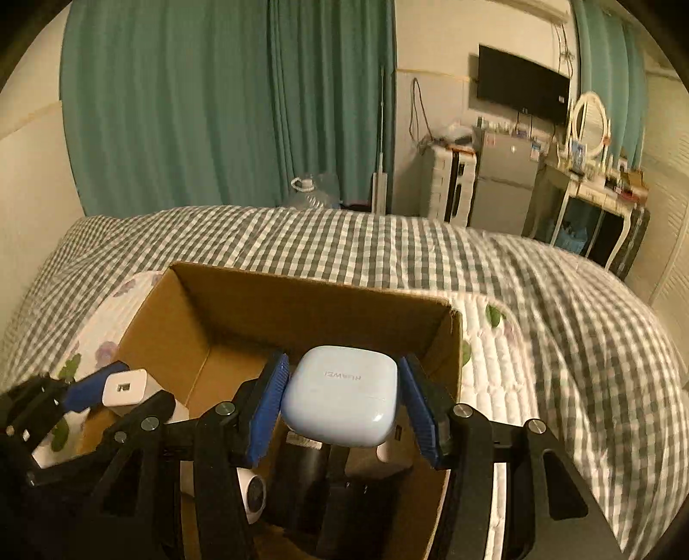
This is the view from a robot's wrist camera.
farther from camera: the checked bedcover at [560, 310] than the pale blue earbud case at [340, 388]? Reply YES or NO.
YES
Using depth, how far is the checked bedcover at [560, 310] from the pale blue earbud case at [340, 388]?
They're about 29.3cm apart.
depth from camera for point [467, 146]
Somewhere near 128.3cm.
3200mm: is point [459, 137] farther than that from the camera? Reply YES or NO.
NO
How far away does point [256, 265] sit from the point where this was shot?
Around 34.9cm.
